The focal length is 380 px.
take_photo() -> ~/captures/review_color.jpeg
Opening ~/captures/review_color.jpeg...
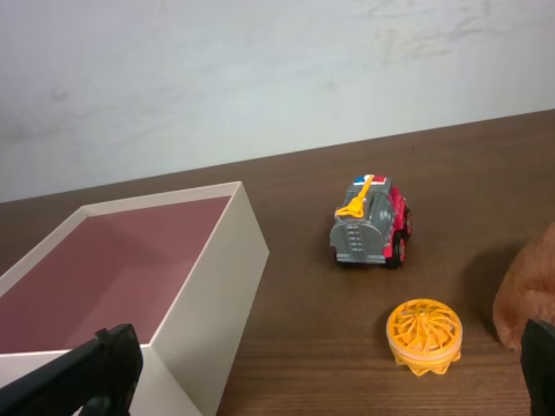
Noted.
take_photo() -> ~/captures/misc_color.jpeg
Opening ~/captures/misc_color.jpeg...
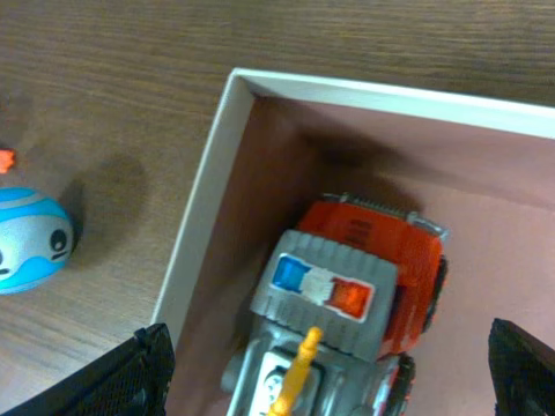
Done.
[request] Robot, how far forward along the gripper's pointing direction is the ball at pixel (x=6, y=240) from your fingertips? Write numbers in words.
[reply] nine centimetres
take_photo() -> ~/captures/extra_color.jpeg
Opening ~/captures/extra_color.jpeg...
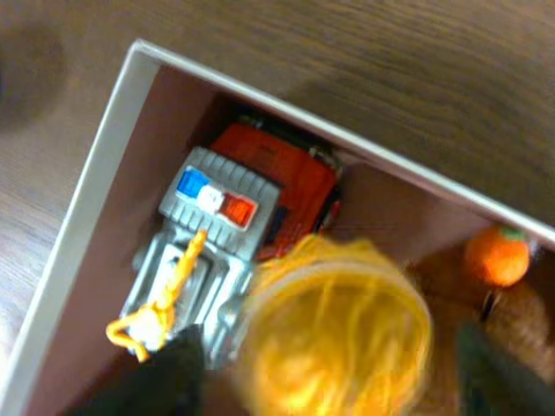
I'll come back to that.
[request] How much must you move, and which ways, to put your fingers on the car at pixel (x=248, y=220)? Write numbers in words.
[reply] left: three centimetres, up: one centimetre and forward: five centimetres
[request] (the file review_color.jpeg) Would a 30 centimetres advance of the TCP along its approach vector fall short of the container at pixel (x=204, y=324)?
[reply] nope
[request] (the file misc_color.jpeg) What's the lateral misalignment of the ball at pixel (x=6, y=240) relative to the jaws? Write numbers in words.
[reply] left: sixteen centimetres
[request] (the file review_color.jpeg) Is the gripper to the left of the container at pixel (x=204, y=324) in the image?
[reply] nope
